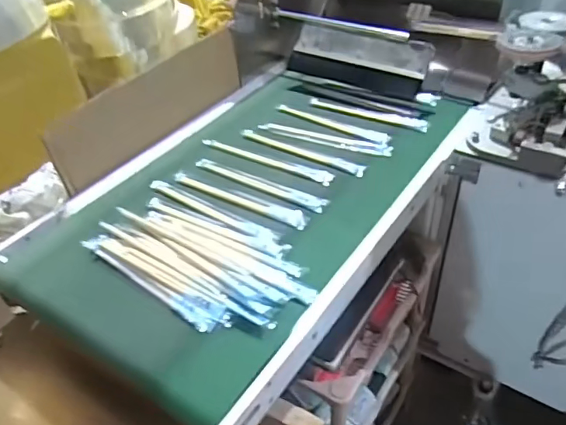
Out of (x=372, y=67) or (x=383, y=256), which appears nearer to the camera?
(x=383, y=256)

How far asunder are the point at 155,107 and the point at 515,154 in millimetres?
566

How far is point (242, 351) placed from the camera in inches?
20.24

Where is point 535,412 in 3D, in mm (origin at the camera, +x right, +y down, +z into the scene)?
(551, 436, 1082)

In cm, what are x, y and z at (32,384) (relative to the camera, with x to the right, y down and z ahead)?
(-35.9, 24.8, 70.5)

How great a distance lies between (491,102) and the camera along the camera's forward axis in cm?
86.0

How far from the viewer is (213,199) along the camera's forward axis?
706 millimetres

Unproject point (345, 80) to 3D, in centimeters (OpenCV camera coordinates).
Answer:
(11.1, -23.6, 90.6)

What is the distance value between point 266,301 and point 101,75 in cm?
136.0

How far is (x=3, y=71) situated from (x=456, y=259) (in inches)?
40.29

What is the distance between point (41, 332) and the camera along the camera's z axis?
718 mm

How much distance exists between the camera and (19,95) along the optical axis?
1.129m

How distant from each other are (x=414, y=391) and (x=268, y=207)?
669mm

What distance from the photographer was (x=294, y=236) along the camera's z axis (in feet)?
2.101

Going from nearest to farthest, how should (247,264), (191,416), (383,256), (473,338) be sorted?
(191,416)
(247,264)
(383,256)
(473,338)

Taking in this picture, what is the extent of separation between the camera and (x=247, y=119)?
86.2cm

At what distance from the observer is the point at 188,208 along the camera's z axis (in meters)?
0.688

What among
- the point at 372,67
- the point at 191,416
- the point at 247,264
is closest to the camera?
the point at 191,416

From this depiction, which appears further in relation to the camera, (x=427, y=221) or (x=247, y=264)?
(x=427, y=221)

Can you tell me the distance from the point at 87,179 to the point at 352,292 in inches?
17.12

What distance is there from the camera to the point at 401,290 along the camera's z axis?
78.4 centimetres

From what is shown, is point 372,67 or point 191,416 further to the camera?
point 372,67

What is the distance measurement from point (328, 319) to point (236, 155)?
32.7 centimetres
